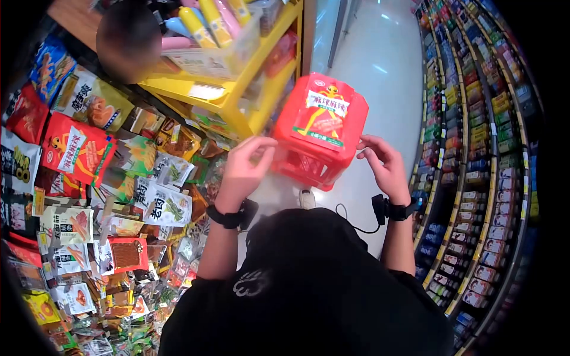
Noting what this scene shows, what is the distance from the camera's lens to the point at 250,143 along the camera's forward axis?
341 millimetres

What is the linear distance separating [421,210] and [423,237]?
0.288 metres

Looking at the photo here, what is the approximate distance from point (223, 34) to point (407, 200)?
51.5 centimetres

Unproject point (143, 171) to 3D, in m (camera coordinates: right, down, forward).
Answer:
(-0.572, -0.011, 0.663)

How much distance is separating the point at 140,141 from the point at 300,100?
2.274 ft

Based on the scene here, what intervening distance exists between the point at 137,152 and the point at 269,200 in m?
1.160

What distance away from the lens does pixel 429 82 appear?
56.92 inches

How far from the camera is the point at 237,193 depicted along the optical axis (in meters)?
0.344

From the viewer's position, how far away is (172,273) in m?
1.365

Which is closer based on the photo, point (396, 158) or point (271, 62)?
point (396, 158)

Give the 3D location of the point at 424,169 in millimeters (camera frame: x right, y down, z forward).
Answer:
(1441, -43, 1277)

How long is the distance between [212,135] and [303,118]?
1.643 feet

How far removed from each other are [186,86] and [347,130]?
50.3 centimetres

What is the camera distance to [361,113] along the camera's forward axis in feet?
1.885

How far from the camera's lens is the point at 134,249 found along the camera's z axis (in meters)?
0.628

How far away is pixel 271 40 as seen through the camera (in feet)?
1.240

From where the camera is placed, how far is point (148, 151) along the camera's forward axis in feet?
2.194

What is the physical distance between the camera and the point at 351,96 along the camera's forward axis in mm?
576

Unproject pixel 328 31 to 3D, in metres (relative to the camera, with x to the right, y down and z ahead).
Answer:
(0.463, -1.187, 1.121)

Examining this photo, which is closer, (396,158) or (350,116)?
(396,158)
